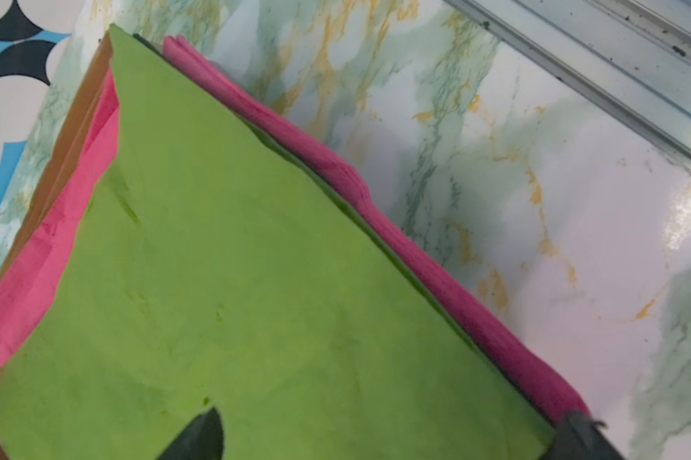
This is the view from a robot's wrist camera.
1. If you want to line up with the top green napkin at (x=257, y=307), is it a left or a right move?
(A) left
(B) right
A
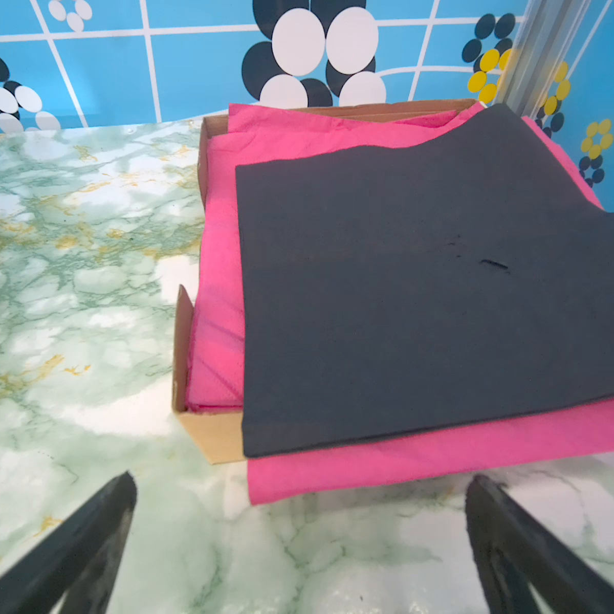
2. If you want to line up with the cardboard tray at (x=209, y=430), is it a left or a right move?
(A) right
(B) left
B
